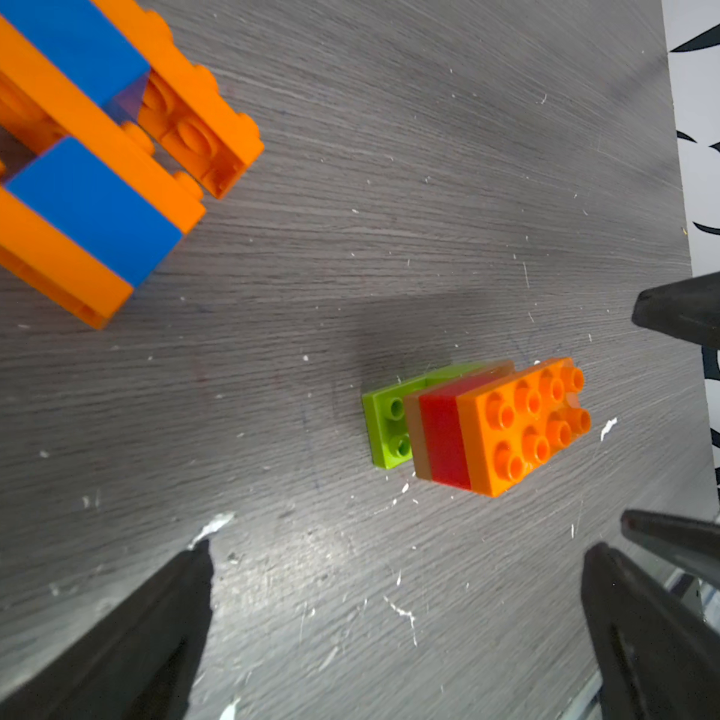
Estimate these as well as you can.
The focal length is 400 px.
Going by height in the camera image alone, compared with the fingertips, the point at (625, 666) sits lower.
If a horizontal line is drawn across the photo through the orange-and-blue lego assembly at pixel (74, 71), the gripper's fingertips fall below it.
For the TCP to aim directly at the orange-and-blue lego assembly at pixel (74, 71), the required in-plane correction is 8 cm to the left and 10 cm up.
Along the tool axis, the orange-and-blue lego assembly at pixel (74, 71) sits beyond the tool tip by 5 cm.
